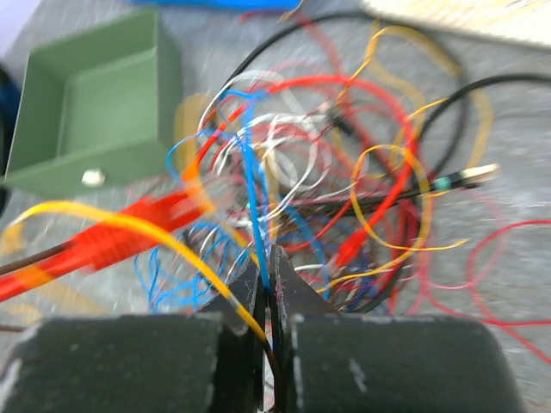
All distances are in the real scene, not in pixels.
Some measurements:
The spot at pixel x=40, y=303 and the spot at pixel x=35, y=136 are 19.9 centimetres apart.
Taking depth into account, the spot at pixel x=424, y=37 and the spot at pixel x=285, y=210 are 24.5 centimetres apart.
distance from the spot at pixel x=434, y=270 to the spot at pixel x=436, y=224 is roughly 4.1 centimetres
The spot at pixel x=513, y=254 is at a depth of 27.4 centimetres.
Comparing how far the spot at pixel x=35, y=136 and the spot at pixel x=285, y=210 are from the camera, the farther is the spot at pixel x=35, y=136.
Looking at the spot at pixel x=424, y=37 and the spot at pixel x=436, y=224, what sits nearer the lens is the spot at pixel x=436, y=224.
